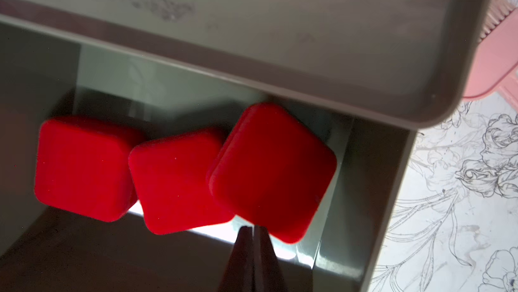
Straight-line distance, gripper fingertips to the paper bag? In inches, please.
Not found
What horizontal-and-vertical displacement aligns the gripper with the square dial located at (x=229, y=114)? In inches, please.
No square dial in this image
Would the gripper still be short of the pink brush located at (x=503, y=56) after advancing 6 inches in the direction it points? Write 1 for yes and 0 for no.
1
